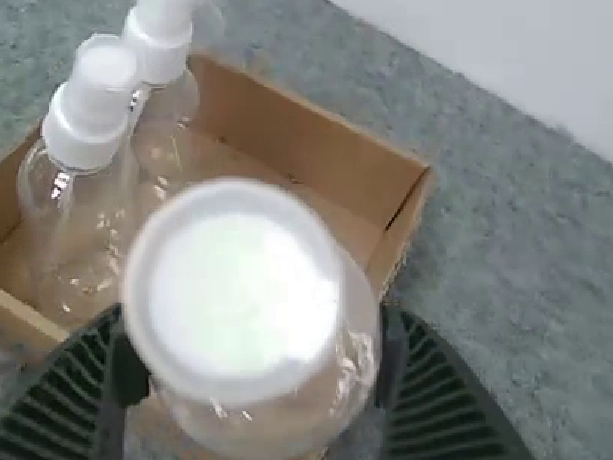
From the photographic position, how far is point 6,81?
343mm

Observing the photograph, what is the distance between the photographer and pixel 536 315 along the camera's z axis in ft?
1.168

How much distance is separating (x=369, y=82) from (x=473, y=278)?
0.148 metres

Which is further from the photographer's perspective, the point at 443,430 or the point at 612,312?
the point at 612,312

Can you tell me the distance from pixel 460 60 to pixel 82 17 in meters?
0.248

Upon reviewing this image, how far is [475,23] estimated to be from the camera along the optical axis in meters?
0.435

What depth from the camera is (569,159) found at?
0.424m

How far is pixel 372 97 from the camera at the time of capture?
0.425 m

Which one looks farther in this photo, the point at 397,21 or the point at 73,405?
the point at 397,21

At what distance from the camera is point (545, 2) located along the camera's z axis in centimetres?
39.9

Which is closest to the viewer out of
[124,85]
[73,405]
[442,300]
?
[73,405]

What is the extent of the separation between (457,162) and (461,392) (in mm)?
315

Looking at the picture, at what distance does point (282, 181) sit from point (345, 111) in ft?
0.245

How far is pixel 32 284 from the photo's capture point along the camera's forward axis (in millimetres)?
297

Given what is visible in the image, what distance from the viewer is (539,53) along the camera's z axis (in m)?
0.424

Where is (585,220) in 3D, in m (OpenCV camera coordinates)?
(0.158, -0.006, 0.398)

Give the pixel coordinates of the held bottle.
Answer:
(242, 302)

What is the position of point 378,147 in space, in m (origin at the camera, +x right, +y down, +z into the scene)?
(0.036, -0.041, 0.337)
